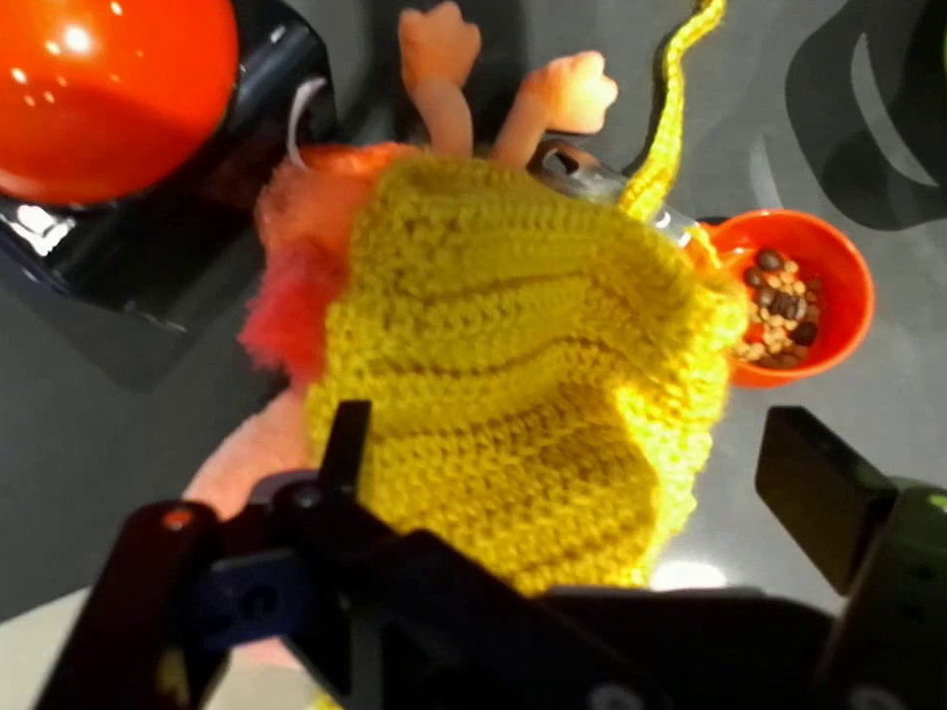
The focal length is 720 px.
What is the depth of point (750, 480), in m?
0.299
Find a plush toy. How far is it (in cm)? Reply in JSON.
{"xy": [478, 302], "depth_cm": 19.4}
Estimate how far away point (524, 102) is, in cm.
28.7
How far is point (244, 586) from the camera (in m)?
0.110
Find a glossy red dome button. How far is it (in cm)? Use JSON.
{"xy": [66, 92], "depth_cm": 18.5}
